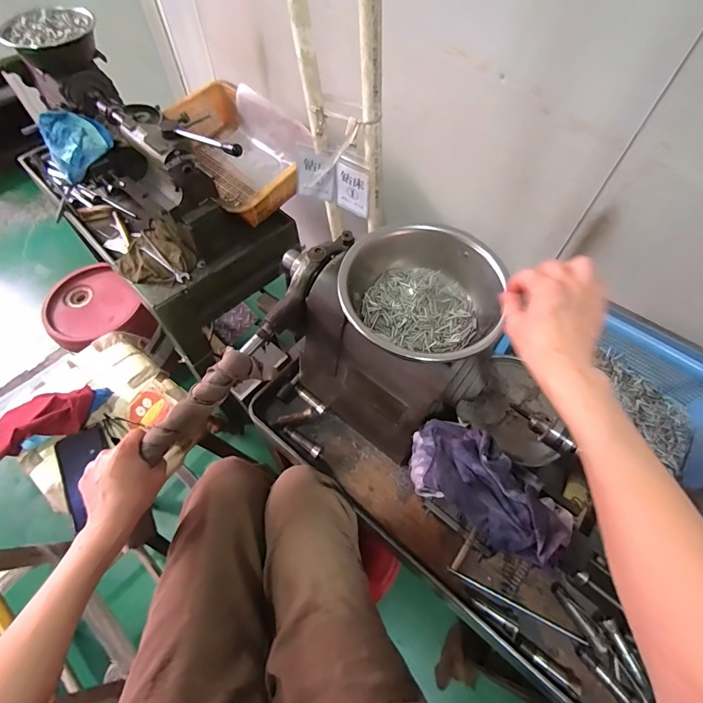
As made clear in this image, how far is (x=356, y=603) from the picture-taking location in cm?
45.1

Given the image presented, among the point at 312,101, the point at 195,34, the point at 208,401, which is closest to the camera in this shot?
the point at 208,401

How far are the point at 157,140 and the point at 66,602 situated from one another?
72.3 centimetres

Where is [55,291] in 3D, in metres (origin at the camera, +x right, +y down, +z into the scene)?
(-0.949, -0.198, 1.254)

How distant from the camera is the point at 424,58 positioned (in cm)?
67.7

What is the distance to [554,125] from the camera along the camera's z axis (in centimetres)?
65.2

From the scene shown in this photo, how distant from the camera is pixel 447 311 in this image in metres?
0.467

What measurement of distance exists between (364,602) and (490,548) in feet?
0.497

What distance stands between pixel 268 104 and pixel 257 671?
1.050 metres

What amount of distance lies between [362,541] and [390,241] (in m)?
0.674

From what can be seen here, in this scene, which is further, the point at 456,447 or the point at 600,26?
the point at 600,26

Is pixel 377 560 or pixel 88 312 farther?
pixel 88 312

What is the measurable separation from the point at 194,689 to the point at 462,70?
0.927 m

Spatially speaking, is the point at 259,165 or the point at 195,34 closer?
the point at 259,165

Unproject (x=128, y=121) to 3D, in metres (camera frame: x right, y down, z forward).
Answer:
(-0.427, -0.442, 0.733)

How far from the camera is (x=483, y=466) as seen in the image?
41.9 cm

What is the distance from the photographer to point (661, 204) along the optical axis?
2.030ft

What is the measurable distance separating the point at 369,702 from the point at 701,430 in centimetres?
62.1

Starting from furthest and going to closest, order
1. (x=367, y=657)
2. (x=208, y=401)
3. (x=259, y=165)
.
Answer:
(x=259, y=165)
(x=208, y=401)
(x=367, y=657)

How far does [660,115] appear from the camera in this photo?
1.770ft

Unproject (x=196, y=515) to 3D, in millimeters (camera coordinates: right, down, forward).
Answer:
(-188, 197, 492)

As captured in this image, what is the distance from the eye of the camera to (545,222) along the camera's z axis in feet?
2.516

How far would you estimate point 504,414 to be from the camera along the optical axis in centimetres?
52.9
